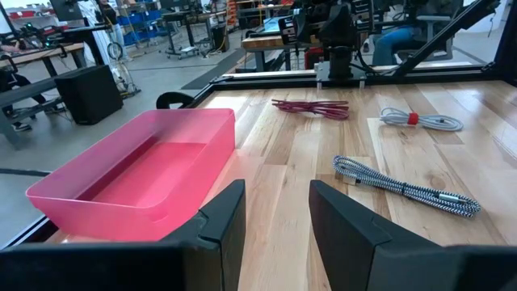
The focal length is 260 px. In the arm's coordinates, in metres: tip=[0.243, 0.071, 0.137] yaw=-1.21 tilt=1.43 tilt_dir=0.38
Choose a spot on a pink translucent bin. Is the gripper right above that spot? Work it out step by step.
Pink translucent bin: at (137, 178)
Spot straight below the gripper: below the picture
Gap right in the picture ≈ -0.224 m
Gap up in the picture ≈ 0.249 m
Picture right, in the arm's axes = (cos(yaw), sin(yaw)) = (cos(-1.21), sin(-1.21)) = (0.353, -0.936)
Picture up, in the arm's axes = (-sin(yaw), cos(yaw)) = (0.936, 0.353)
Move = gap right · picture right + gap up · picture up = -0.224 · (0.353, -0.936) + 0.249 · (0.936, 0.353) = (0.154, 0.298) m
New position = tip + move = (0.243, 0.071) + (0.154, 0.298) = (0.397, 0.369) m
Distance to move = √(0.154² + 0.298²) = 0.335 m
Lined up (within 0.02 m)? 0.335 ≥ 0.02, so no
